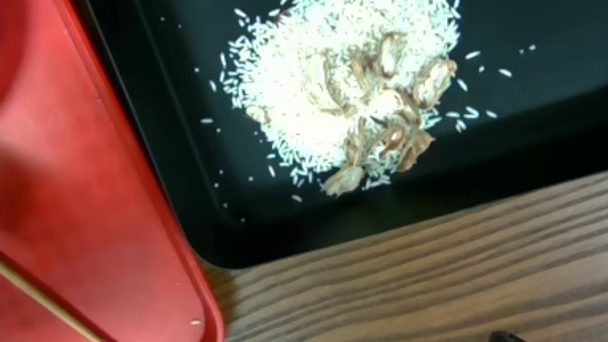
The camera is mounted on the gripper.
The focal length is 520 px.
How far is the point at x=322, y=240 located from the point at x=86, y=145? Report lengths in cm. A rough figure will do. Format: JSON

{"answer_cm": 15}

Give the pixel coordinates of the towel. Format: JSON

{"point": null}

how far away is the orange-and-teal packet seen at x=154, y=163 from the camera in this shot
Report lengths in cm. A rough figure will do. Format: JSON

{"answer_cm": null}

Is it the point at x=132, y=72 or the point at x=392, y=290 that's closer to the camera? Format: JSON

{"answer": "point at x=132, y=72"}

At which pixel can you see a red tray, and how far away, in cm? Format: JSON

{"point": [80, 247], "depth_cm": 32}

